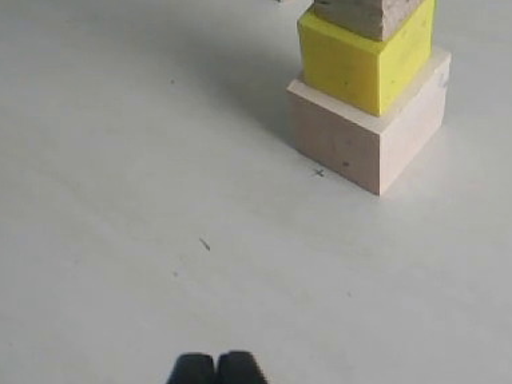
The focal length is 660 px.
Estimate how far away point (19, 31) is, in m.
0.674
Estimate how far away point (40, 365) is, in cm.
49.2
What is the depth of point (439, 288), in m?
0.453
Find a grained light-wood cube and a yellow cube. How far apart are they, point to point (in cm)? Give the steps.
Grained light-wood cube: pixel (362, 147), depth ~ 45.7 cm
Yellow cube: pixel (362, 71), depth ~ 40.9 cm
Gap in the image plane ~ 4.3 cm
Depth gap = 45.7 - 40.9 = 4.8 cm
Total distance = sqrt(gap in the image plane**2 + depth gap**2) = sqrt(4.3**2 + 4.8**2) = 6.4 cm
